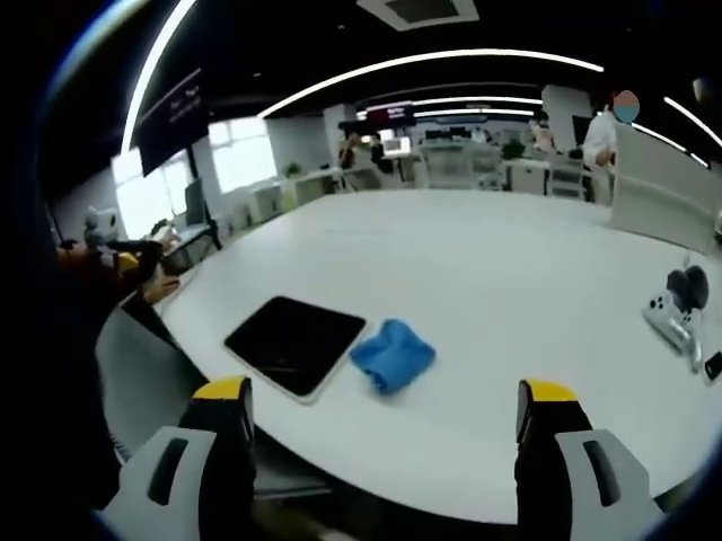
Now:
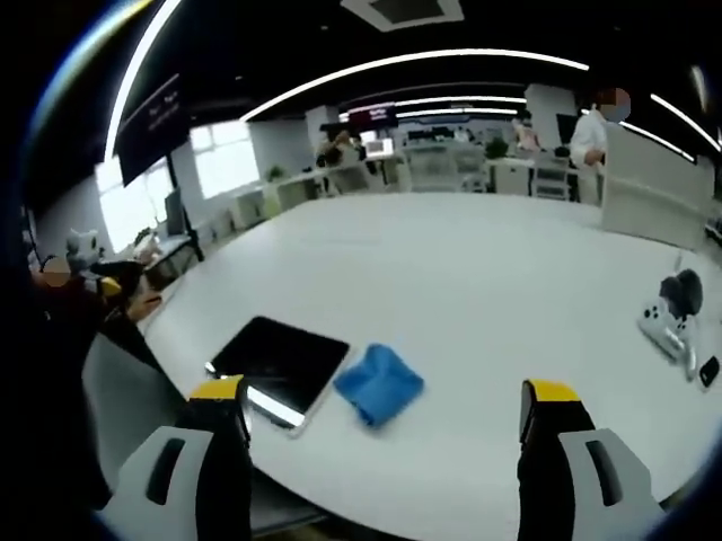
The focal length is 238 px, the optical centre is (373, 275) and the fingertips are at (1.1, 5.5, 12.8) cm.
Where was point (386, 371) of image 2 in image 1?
[400, 343]
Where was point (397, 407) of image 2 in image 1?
[410, 377]
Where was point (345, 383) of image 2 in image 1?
[360, 354]
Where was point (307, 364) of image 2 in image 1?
[324, 337]
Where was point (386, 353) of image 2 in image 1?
[401, 327]
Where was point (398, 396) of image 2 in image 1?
[411, 367]
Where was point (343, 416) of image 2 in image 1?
[356, 385]
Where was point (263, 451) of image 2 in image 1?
[274, 417]
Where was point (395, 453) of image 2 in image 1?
[405, 422]
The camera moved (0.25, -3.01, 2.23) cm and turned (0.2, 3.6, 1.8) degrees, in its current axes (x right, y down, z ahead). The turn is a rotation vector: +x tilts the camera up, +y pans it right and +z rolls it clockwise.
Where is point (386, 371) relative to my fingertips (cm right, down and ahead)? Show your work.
In image 1: (400, 343)
Lens distortion: too large to triangulate
Estimated depth ~ 27.3 cm
Right of the camera ~ 1.5 cm
Down from the camera ~ 11.6 cm
Offset = (right, down, depth) - fingertips = (1.5, 11.6, 27.3) - (1.1, 5.5, 12.8) = (0.4, 6.1, 14.5) cm
Between the fingers? no
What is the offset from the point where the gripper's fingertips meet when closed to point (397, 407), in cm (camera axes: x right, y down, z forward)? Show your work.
In image 1: (410, 377)
Lens distortion: too large to triangulate
Estimated depth ~ 23.4 cm
Right of the camera ~ 2.7 cm
Down from the camera ~ 14.6 cm
Offset = (right, down, depth) - fingertips = (2.7, 14.6, 23.4) - (1.1, 5.5, 12.8) = (1.6, 9.1, 10.6) cm
Between the fingers? no
